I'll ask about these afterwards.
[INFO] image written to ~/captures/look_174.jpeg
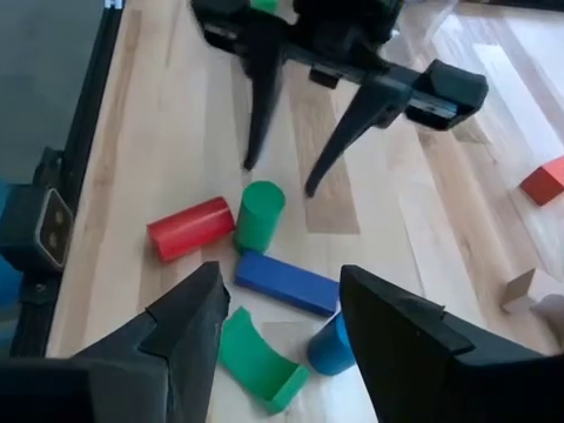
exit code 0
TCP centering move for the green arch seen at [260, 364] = 0 cm to the left / 12 cm down
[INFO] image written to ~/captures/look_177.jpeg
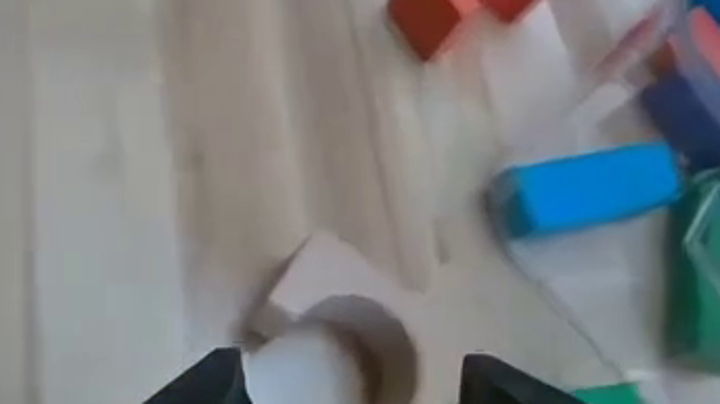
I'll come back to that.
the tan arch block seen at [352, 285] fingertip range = 9 cm
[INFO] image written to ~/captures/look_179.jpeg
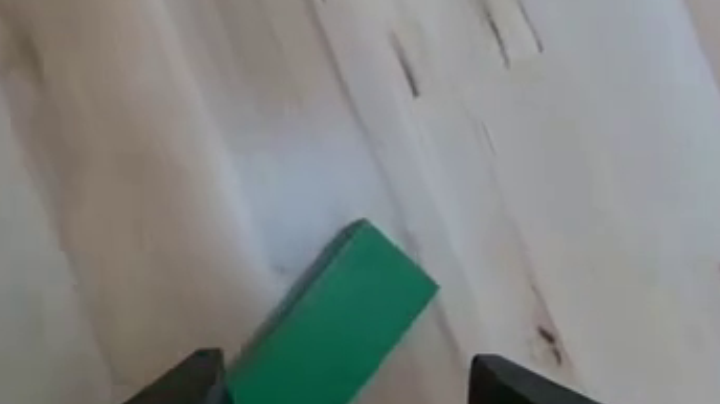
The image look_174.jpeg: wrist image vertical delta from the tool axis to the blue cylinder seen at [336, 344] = 9 cm down
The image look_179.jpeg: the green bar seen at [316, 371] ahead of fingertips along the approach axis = 3 cm
